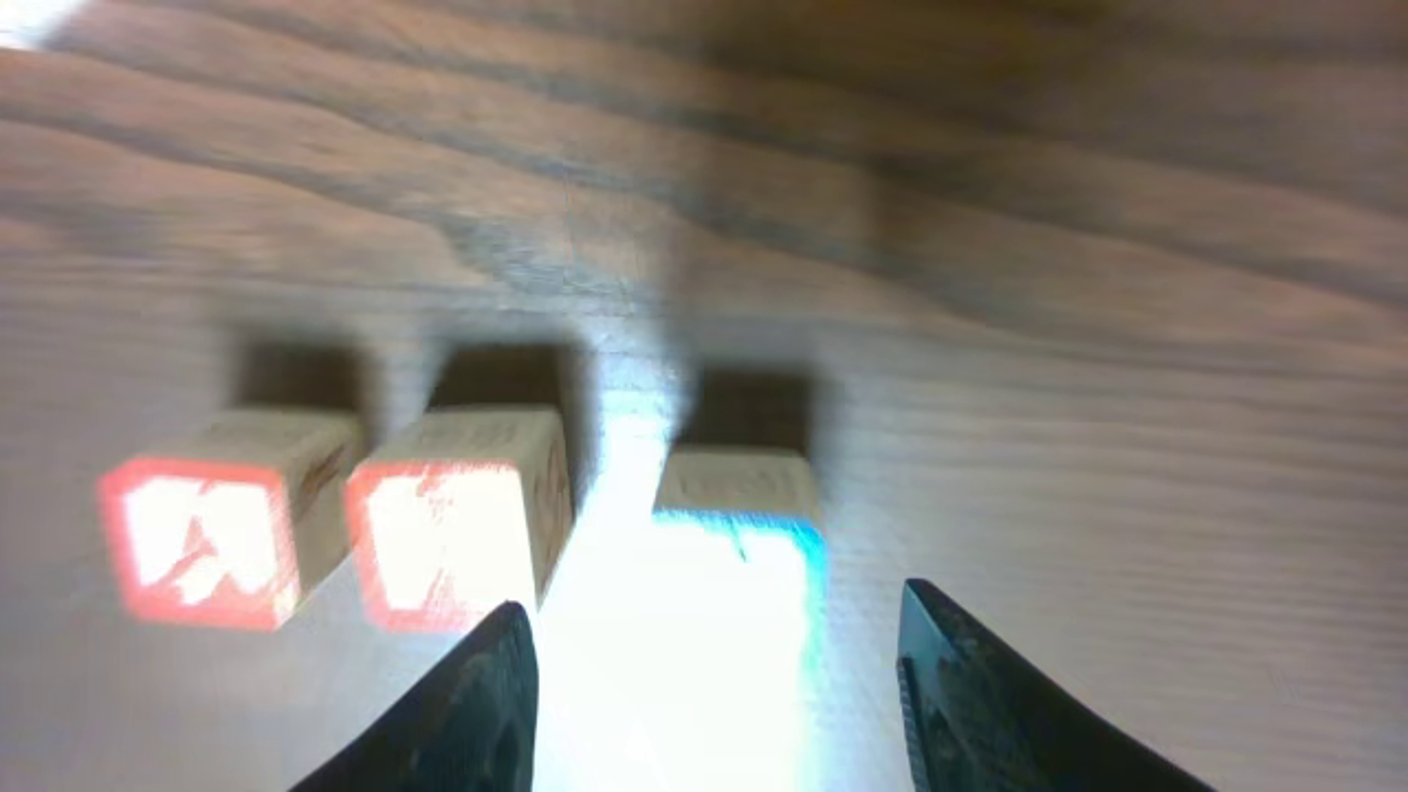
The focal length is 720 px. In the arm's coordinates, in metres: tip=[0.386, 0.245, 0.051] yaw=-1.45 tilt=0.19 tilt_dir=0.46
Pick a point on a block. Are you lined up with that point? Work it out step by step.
Block: at (456, 493)
Where the gripper would land: (707, 565)
Offset right in the image ≈ -0.041 m
Offset up in the image ≈ 0.011 m
Image right, in the arm's axes = (cos(yaw), sin(yaw)) = (cos(-1.45), sin(-1.45)) = (0.121, -0.993)
Image up, in the arm's axes = (-sin(yaw), cos(yaw)) = (0.993, 0.121)
Move = offset right × image right + offset up × image up = -0.041 × (0.121, -0.993) + 0.011 × (0.993, 0.121) = (0.006, 0.042) m
New position = tip + move = (0.386, 0.245) + (0.006, 0.042) = (0.392, 0.287) m
Distance to move = √(0.006² + 0.042²) = 0.042 m
Lined up (within 0.02 m)? 0.042 ≥ 0.02, so no
